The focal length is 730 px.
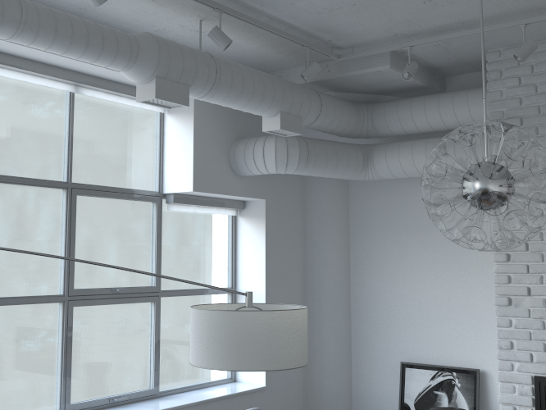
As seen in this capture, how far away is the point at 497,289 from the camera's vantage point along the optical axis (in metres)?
5.37

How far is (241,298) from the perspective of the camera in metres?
6.38

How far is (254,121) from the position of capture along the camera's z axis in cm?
621

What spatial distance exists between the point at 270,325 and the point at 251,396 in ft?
12.2

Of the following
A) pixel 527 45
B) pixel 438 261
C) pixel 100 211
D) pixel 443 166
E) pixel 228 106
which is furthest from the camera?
pixel 100 211

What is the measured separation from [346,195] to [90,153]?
2006 centimetres

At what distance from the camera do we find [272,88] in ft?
16.9

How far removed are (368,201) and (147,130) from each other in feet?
69.5

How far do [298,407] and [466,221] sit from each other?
12.3 ft

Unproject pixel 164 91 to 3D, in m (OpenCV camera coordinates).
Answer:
(-0.66, -0.68, 4.34)

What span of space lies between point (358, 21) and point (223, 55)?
1.23 meters

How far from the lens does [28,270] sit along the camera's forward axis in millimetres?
22468

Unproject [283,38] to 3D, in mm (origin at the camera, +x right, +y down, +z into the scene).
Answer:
(74, -1198, 5207)

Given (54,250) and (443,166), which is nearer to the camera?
(443,166)

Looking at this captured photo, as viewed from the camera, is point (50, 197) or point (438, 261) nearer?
point (438, 261)

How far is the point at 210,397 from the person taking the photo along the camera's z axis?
5.63 meters

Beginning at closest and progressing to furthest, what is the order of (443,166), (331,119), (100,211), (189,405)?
1. (443,166)
2. (189,405)
3. (331,119)
4. (100,211)

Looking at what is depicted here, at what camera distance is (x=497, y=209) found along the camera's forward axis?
288 centimetres

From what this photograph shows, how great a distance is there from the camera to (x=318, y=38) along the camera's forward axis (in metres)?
5.21

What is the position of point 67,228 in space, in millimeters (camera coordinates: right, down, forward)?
(-1412, 161, 4960)

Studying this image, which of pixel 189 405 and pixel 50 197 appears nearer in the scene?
pixel 189 405

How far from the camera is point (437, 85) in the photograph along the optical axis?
619 centimetres

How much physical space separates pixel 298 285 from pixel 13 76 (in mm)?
3193
